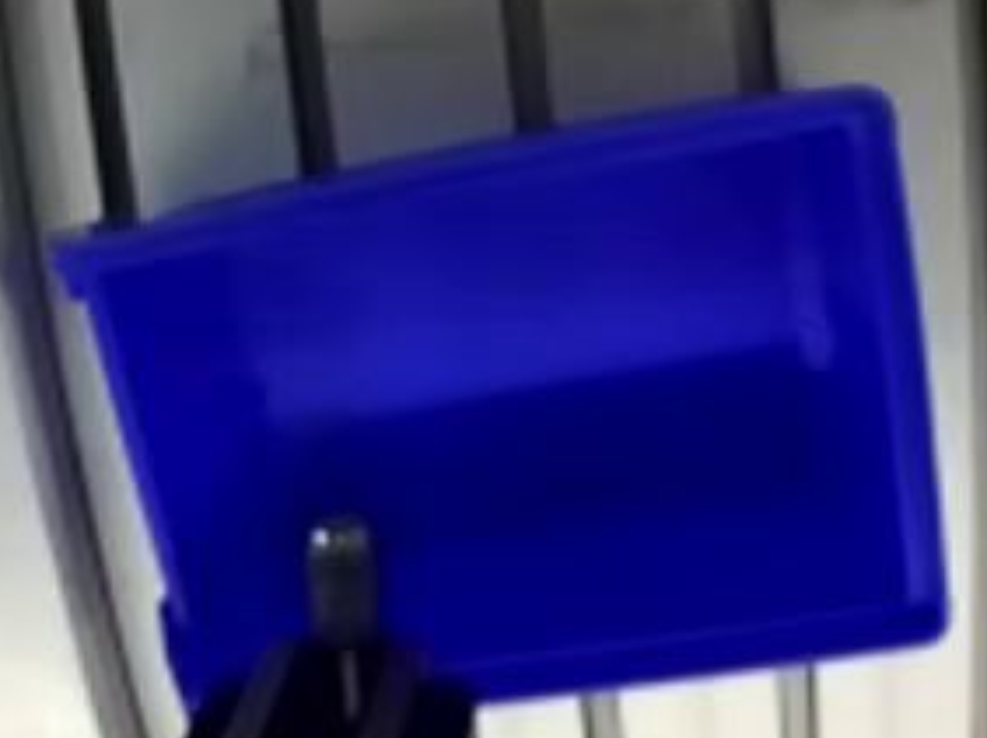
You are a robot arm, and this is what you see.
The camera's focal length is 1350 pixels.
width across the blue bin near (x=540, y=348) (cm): 10.4
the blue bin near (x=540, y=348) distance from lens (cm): 30.1
